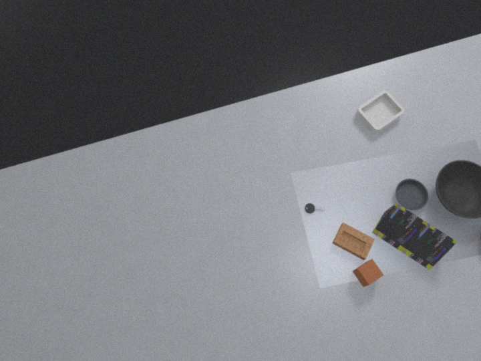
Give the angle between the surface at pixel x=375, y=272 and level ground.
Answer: ~0 degrees
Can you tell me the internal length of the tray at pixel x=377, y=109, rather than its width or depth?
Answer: ~0.078 meters
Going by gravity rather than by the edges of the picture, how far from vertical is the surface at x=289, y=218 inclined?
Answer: ~90 degrees
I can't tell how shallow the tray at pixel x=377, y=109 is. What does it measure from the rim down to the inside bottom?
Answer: ~0.017 meters
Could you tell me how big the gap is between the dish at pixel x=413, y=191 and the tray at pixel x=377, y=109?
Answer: ~0.126 meters
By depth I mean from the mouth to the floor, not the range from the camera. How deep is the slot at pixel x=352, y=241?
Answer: ~0.007 meters
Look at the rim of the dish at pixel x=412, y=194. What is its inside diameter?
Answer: ~0.066 meters
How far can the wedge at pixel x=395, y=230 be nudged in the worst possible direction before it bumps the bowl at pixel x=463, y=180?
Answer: ~0.064 meters
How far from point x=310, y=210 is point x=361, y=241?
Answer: ~0.122 meters
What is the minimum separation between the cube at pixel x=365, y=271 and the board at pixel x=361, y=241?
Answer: ~0.005 meters
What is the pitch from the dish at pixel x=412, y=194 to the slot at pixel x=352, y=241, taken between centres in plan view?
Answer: ~0.176 meters
